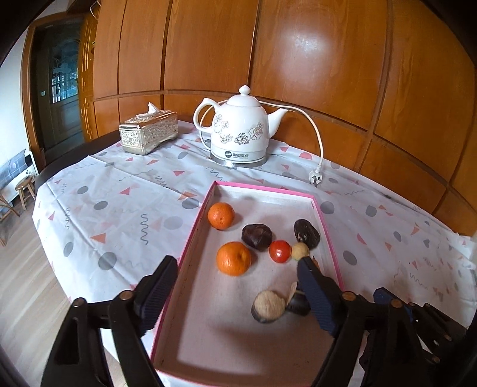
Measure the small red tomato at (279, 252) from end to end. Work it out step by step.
Physical size ~ 3.0 cm
Edge pixels: (279, 240), (279, 263)
Size in pixels = 263 - 240 = 23 px
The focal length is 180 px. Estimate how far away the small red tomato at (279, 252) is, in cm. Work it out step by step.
Distance from the camera = focal length * physical size / size in pixels = 180 * 3.0 / 23 = 23.5 cm
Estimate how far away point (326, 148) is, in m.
0.480
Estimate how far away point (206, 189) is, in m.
0.349
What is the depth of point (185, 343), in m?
0.139
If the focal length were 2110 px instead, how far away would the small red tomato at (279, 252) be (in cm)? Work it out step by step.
Distance from the camera = focal length * physical size / size in pixels = 2110 * 3.0 / 23 = 275.2 cm
